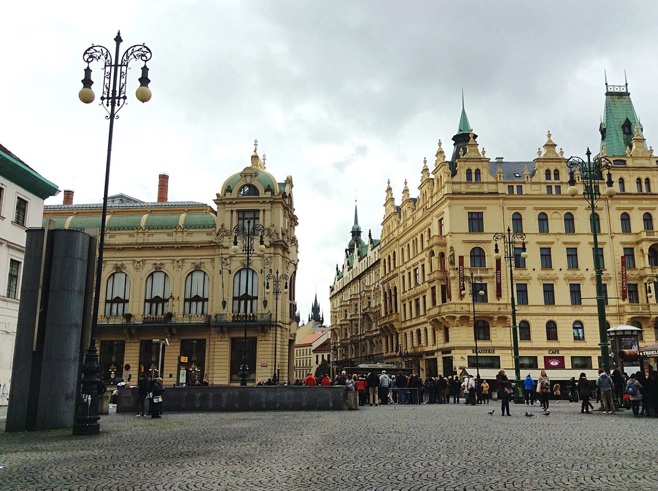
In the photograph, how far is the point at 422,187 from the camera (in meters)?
61.0

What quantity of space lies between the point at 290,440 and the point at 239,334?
39.4m

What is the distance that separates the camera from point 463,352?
51.2 meters

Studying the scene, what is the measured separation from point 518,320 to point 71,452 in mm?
46357

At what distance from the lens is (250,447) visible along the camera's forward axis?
12.3m

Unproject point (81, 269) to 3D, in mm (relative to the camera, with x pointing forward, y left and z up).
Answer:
(16750, 7079, -691)

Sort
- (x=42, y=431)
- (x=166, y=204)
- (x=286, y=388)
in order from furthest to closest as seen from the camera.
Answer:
(x=166, y=204) > (x=286, y=388) > (x=42, y=431)

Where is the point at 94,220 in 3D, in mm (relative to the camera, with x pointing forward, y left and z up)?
(56562, 22613, 2383)

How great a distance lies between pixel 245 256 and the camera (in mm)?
53062

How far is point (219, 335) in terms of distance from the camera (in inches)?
2055

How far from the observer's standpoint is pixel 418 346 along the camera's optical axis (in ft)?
196

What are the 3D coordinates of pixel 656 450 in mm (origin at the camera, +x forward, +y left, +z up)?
(11234, -6286, -3934)

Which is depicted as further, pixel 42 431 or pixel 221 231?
pixel 221 231

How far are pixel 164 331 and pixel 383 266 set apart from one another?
3279cm

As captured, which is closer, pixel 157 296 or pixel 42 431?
pixel 42 431

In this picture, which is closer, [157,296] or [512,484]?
[512,484]

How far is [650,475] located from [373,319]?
71.4m

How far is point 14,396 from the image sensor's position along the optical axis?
15422mm

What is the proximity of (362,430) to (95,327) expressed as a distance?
7507mm

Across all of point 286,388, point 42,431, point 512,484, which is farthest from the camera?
point 286,388

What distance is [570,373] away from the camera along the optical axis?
49562 millimetres

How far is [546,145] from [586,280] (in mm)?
13166

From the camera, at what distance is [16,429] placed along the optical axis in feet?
50.1
